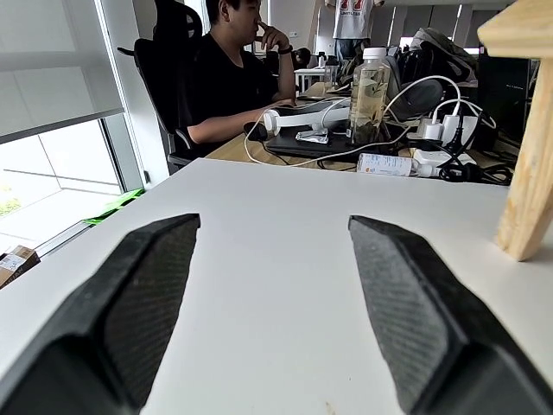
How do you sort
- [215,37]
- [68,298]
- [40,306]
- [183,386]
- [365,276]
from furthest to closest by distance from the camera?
[215,37] > [40,306] > [183,386] > [365,276] > [68,298]

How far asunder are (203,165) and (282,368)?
43.8 cm

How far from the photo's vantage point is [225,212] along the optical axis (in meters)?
0.376

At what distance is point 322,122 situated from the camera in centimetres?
63.0

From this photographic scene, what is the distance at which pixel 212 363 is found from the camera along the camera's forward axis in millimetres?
190

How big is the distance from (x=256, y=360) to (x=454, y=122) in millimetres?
577

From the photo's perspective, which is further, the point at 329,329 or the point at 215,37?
the point at 215,37

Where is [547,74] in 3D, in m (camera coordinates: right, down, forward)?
(0.218, -0.111, 0.204)

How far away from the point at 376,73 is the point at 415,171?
0.667 ft

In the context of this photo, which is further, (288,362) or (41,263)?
(41,263)

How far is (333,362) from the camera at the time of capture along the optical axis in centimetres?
18.9

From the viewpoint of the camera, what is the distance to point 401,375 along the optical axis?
0.063 meters

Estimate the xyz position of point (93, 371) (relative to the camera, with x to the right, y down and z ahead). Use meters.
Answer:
(-0.036, 0.031, 0.052)

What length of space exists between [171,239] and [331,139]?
0.588 meters

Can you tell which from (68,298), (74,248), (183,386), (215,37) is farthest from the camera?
(215,37)

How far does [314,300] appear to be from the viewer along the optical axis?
0.237 m

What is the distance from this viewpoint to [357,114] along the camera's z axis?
1.788 ft

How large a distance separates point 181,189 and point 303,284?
28.7cm

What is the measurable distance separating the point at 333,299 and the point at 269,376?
0.286ft

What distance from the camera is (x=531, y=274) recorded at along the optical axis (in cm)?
26.1

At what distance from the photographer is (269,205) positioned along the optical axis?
1.285ft

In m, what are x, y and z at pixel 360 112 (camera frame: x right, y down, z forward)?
(0.177, -0.210, 0.541)

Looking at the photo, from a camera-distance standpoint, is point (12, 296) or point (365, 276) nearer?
point (365, 276)
